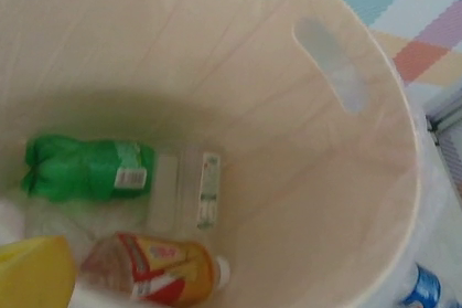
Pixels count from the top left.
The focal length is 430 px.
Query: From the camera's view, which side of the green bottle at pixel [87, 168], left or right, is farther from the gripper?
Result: left
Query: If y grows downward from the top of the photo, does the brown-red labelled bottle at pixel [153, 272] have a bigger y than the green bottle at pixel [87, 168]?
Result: yes
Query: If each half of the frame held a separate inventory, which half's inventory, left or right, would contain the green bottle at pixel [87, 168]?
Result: left
